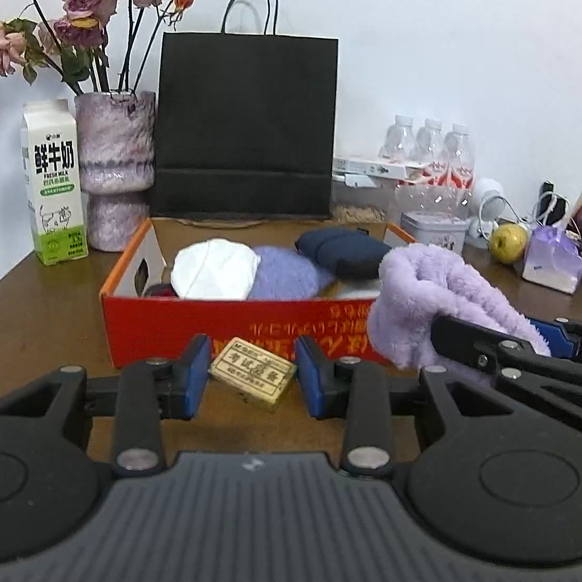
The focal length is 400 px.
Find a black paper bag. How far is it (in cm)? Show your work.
Position in the image: (246, 118)
Edges: (156, 122), (333, 132)
Size in the image = √((333 - 156)² + (132 - 122)²) = 177 px
True size ≈ 25.2 cm
Distance from the camera = focal length · true size / size in the image = 400 · 25.2 / 177 = 56.9 cm
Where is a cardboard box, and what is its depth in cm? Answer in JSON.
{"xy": [143, 328], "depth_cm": 29.9}
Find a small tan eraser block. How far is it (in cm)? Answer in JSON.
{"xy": [249, 371], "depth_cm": 13.5}
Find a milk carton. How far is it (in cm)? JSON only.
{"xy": [49, 134], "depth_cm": 47.4}
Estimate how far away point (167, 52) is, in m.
0.499
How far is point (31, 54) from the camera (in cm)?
42.7
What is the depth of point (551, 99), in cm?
65.5
